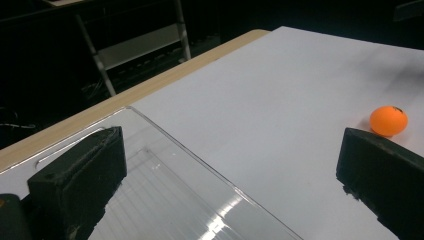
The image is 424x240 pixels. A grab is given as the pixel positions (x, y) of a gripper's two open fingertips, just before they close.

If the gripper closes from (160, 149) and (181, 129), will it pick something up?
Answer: Yes

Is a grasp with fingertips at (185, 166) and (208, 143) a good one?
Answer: No

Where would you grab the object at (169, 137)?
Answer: [[159, 148], [180, 128]]

